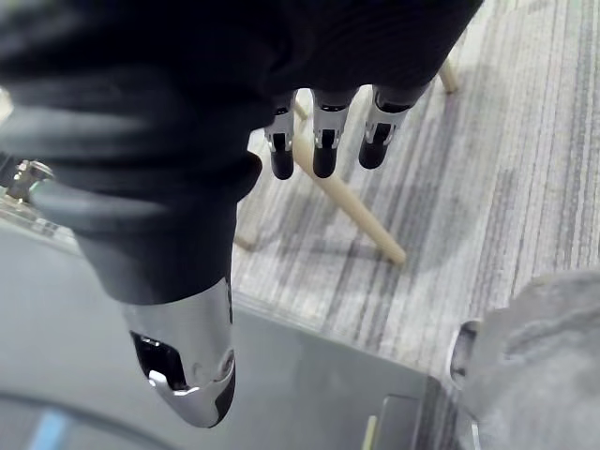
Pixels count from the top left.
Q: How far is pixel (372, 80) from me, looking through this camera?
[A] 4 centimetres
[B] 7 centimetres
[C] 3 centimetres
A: B
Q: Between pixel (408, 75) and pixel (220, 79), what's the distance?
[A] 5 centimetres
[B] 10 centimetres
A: A
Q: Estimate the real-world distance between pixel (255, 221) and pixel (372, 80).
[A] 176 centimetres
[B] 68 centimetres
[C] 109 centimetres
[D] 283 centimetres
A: B
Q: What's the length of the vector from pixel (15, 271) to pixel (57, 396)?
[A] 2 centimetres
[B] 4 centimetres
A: B
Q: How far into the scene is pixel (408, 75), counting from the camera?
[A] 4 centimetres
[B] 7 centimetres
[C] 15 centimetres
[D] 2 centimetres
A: B
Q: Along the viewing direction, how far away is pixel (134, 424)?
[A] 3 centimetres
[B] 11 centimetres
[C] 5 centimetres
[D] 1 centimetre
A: B
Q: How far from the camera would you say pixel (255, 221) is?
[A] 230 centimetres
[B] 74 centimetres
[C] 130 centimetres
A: B
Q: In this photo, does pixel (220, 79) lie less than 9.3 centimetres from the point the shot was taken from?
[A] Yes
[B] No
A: A
